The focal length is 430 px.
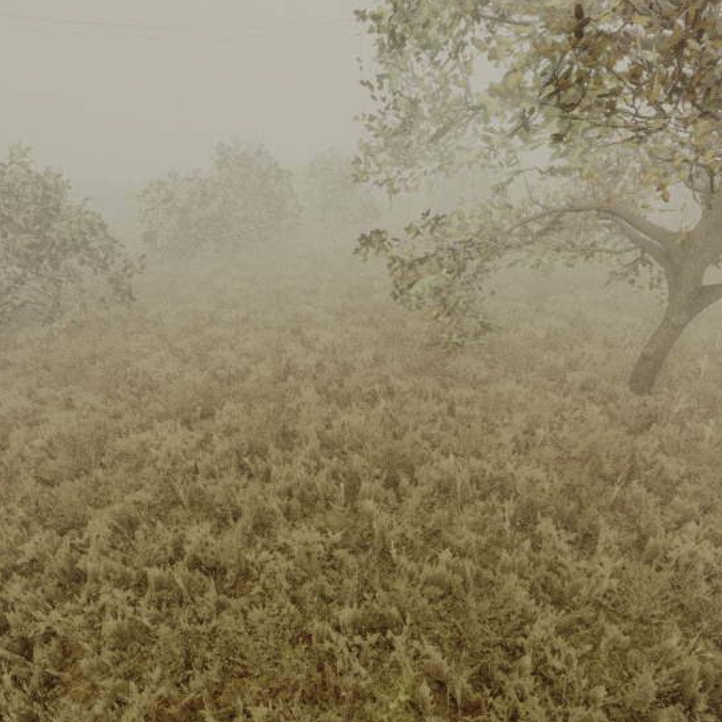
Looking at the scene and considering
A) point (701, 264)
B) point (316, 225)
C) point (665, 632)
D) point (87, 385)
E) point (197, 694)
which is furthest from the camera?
point (316, 225)

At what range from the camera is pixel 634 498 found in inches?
191

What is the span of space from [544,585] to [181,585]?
3.42 meters

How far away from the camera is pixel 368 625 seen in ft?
12.0

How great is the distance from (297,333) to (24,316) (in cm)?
633

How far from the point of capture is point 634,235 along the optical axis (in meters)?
6.14

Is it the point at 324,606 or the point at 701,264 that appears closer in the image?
the point at 324,606

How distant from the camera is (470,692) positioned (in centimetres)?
309

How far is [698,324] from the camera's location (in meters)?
8.45

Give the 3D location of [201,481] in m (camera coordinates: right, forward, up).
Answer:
(-1.93, 4.99, -1.46)

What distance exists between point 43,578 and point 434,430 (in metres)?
4.63

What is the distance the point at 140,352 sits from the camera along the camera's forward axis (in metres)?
8.17

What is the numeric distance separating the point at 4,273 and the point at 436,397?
9151 millimetres

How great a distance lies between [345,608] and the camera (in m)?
3.53

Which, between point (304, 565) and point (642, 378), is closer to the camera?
point (304, 565)

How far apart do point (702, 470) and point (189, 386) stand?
22.2 feet

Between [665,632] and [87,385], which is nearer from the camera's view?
[665,632]

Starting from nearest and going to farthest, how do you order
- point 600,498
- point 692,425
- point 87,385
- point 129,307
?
1. point 600,498
2. point 692,425
3. point 87,385
4. point 129,307

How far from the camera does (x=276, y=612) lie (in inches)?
132

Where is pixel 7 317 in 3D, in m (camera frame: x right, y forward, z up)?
(-7.78, 8.99, 0.95)

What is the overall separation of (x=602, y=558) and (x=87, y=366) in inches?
324

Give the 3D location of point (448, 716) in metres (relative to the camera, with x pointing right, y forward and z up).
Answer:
(0.64, 3.07, -2.61)

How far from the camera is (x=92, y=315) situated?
30.8ft
